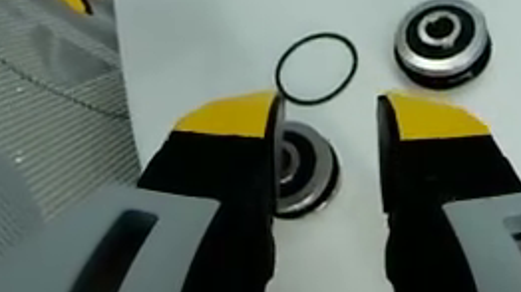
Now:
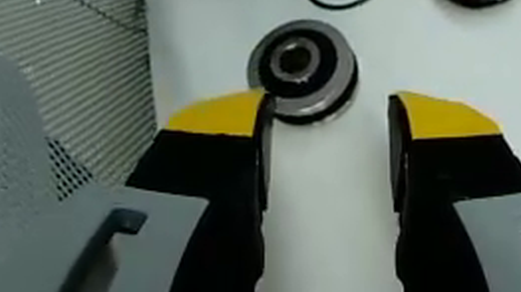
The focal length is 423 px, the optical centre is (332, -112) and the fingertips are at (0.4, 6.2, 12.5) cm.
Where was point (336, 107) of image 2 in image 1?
[323, 198]
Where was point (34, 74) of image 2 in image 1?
[30, 170]
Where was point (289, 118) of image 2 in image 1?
[280, 214]
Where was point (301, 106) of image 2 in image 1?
[289, 204]
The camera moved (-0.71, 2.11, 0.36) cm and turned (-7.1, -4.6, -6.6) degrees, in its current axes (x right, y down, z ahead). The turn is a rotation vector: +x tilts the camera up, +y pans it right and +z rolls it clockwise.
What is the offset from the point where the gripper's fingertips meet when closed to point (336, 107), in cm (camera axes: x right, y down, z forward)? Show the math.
Match in image 1: (323, 198)
Lens distortion: too large to triangulate
Depth by eye ≈ 13.8 cm
Right of the camera ≈ 0.2 cm
Down from the camera ≈ 7.9 cm
Offset = (right, down, depth) - fingertips = (0.2, 7.9, 13.8) - (0.4, 6.2, 12.5) = (-0.2, 1.7, 1.3) cm
Between the fingers? maybe
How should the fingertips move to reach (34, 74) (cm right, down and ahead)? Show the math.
Match in image 1: (30, 170)
Lens distortion: too large to triangulate
Depth by eye ≈ 15.0 cm
Right of the camera ≈ -14.1 cm
Down from the camera ≈ 8.8 cm
Offset = (right, down, depth) - fingertips = (-14.1, 8.8, 15.0) - (0.4, 6.2, 12.5) = (-14.5, 2.6, 2.5) cm
Between the fingers? no
